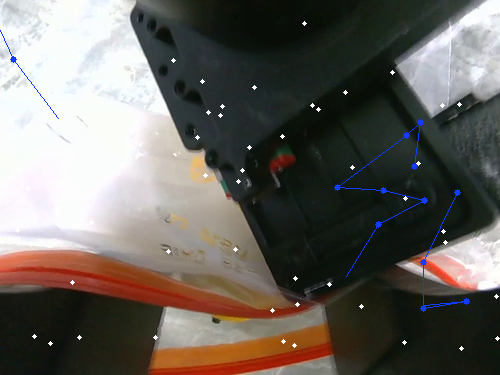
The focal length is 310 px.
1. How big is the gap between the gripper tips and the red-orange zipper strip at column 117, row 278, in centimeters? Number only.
7.4
